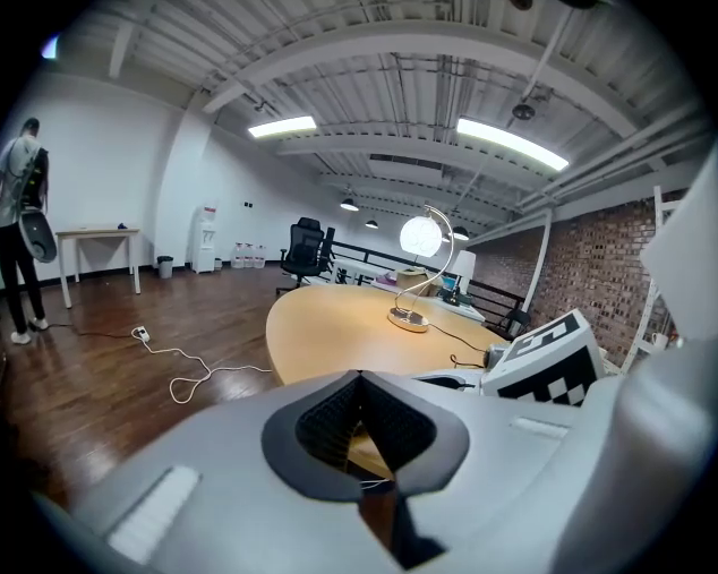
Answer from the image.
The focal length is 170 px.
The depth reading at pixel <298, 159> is 381 cm.
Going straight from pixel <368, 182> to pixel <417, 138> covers 229 cm.
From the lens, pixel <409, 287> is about 116 cm away.
